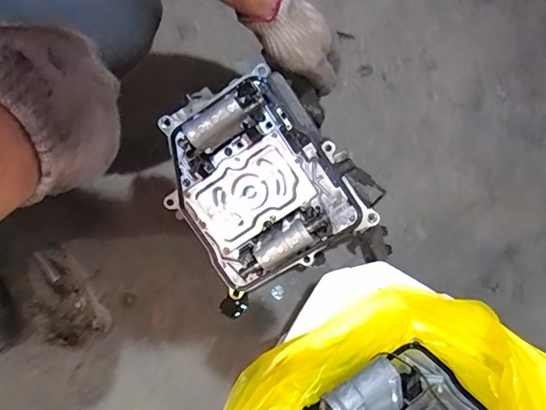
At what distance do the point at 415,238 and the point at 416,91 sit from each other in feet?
0.781

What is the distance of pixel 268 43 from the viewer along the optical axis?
492 mm

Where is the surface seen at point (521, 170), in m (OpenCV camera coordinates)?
(0.381, -0.053, 0.705)

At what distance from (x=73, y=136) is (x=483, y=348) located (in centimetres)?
41.5

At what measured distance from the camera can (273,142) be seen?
53.2cm

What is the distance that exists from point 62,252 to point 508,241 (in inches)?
25.57

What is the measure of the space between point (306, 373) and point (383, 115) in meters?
0.453

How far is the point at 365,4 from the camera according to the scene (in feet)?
2.571

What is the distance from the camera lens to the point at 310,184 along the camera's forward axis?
539 millimetres

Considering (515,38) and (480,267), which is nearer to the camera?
(480,267)

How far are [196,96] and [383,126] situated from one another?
0.307 metres

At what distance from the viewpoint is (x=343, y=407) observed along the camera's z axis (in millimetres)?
367

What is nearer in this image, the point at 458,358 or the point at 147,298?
the point at 458,358

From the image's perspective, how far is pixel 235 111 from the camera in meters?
0.479

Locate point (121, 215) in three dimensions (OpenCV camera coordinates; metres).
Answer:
(-0.220, 0.016, 0.669)

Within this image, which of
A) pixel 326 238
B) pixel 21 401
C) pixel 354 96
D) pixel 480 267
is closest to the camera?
pixel 326 238

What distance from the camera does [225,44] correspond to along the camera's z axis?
76.6 centimetres

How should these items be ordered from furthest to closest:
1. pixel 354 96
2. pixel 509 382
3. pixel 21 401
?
1. pixel 354 96
2. pixel 21 401
3. pixel 509 382

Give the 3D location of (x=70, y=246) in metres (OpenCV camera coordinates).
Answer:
(-0.288, 0.059, 0.658)

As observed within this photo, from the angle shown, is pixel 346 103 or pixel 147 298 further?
pixel 346 103

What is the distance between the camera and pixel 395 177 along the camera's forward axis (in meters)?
0.702

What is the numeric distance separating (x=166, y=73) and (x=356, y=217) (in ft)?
1.319

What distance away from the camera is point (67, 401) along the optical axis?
2.001 feet
